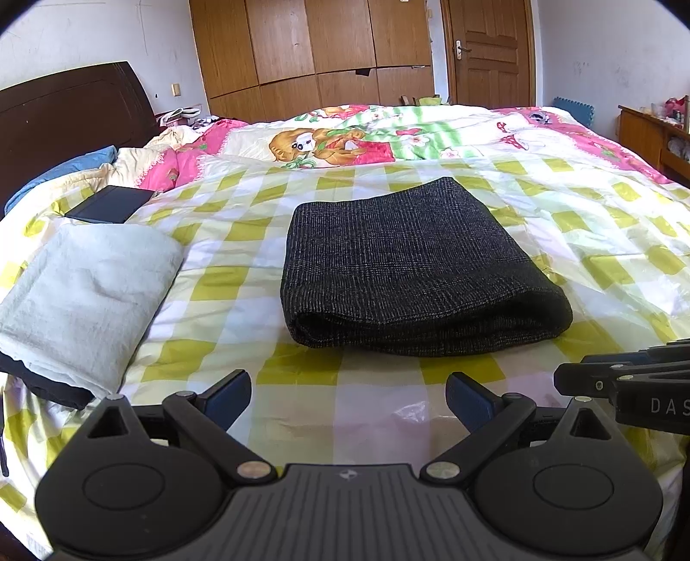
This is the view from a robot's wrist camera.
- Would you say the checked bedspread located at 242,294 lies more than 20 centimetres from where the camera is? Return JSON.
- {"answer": true}
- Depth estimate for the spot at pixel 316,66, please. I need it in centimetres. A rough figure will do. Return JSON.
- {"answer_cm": 182}
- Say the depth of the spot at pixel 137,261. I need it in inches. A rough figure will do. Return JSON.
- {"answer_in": 12}
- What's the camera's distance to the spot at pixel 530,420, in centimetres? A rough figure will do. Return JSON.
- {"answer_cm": 8}
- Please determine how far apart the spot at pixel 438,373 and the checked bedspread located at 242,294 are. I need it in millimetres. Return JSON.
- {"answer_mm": 200}
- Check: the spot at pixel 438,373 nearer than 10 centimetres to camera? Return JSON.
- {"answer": false}
